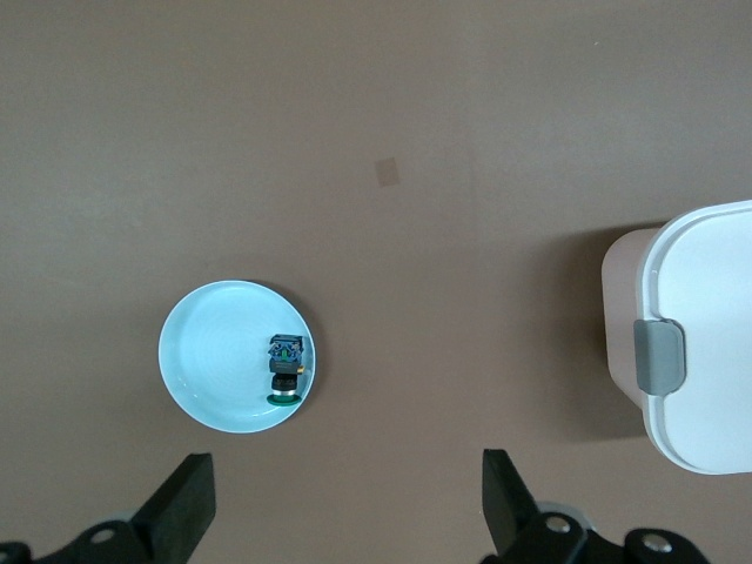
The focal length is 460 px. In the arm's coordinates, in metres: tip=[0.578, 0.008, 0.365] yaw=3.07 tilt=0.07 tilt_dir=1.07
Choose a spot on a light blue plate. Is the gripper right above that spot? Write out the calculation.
Light blue plate: pixel (217, 331)
Going straight down, the gripper lands at: (380, 290)
Error right in the picture ≈ -0.196 m
Error up in the picture ≈ -0.048 m
Picture right, in the arm's axes = (cos(yaw), sin(yaw)) = (cos(3.07), sin(3.07)) = (-0.997, 0.072)
Picture up, in the arm's axes = (-sin(yaw), cos(yaw)) = (-0.072, -0.997)
Move = error right * picture right + error up * picture up = -0.196 * (-0.997, 0.072) + (-0.048) * (-0.072, -0.997) = (0.199, 0.034) m
Target = tip + move = (0.578, 0.008) + (0.199, 0.034) = (0.777, 0.042) m
Length of the move = sqrt(0.199^2 + 0.034^2) = 0.202 m
Lined up (within 0.02 m)? 0.202 >= 0.02, so no
